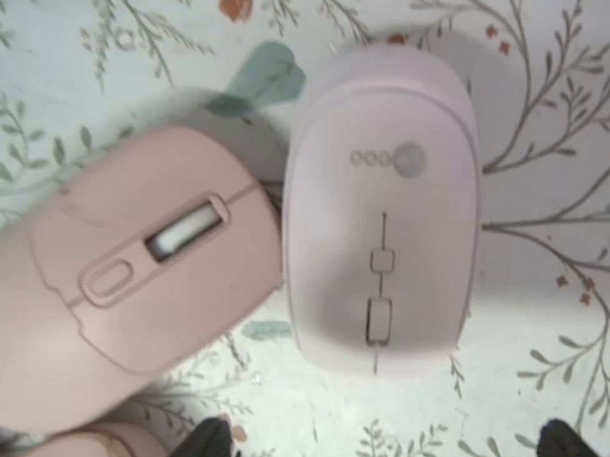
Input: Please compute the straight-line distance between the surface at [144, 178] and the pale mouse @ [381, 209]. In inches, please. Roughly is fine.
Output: Approx. 3 in
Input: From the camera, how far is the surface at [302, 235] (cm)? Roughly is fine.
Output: Approx. 12 cm
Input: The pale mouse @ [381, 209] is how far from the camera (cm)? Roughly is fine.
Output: Approx. 11 cm
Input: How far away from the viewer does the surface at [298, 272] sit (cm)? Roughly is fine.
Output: Approx. 13 cm
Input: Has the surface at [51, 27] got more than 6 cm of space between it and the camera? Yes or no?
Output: Yes
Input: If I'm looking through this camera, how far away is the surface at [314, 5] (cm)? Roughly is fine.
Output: Approx. 14 cm
